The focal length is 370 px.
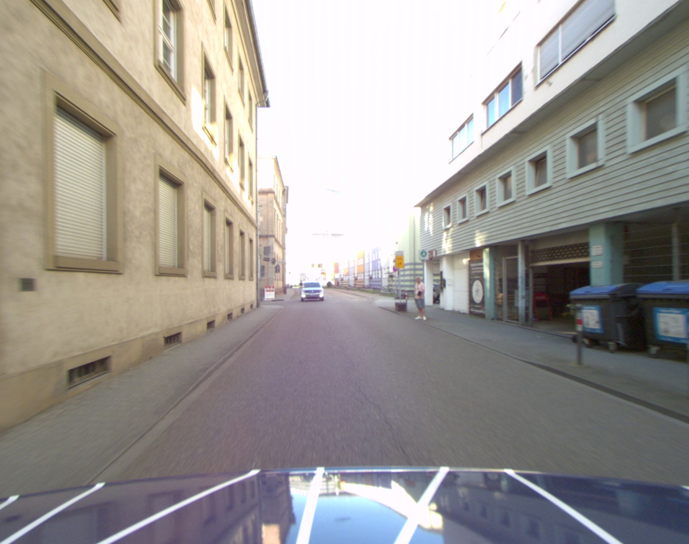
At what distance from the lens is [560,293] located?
1789 cm

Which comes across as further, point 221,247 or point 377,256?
point 377,256

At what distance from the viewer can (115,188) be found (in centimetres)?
571

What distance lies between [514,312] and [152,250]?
13685mm

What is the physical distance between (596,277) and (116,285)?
1079 cm

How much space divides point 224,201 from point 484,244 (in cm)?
1016

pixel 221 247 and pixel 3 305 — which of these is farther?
pixel 221 247

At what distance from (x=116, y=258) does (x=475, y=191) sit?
45.5 feet

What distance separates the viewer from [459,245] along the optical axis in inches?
693

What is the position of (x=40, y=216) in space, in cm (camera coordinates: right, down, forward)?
(-362, -66, 415)

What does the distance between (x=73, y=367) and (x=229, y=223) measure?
31.5ft

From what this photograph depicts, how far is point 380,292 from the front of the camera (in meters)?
42.7

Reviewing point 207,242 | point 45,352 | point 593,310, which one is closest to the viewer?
point 45,352

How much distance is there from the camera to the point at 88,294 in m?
5.02

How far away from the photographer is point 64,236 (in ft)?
15.8

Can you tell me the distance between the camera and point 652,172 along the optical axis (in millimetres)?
7862

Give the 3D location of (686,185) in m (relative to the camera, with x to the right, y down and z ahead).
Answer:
(6.19, -1.56, 7.17)

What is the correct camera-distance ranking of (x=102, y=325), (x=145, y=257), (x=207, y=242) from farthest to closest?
(x=207, y=242) → (x=145, y=257) → (x=102, y=325)

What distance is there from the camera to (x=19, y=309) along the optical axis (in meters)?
3.82

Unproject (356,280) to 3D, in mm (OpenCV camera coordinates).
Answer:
(2154, 1972, 75776)

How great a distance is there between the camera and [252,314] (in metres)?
17.3

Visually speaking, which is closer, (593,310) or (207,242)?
(593,310)

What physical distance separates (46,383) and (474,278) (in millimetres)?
15935
